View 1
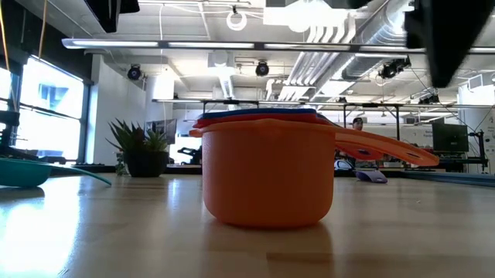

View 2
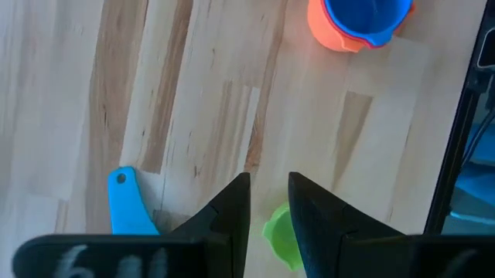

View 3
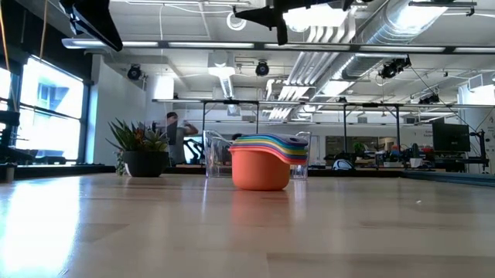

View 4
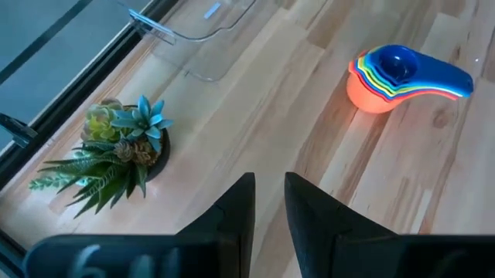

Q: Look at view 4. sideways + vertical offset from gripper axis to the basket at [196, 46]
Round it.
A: Left by 4 in, then up by 2 in
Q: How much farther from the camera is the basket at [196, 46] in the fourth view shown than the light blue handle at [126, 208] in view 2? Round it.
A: 6 in
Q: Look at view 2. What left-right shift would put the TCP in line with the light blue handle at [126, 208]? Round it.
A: Left by 5 in
